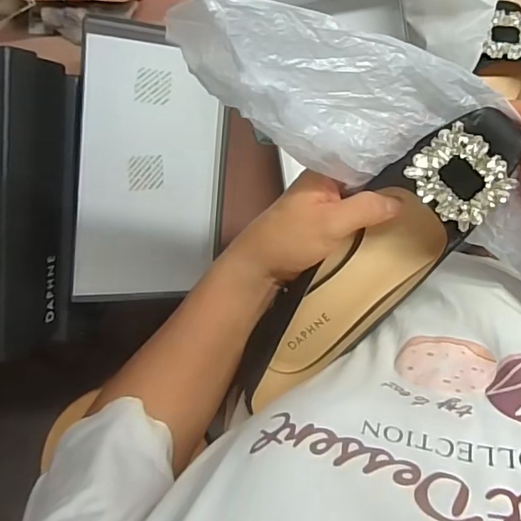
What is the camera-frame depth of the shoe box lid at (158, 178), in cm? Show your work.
Opposite edges: (155, 26), (144, 299)
True size across the view ≈ 31.5 cm
Apparent size = √((155 - 144)² + (299 - 26)²) = 273 px
Focal length ≈ 530 px
Distance = focal length × true size / apparent size = 530 × 31.5 / 273 = 61.2 cm
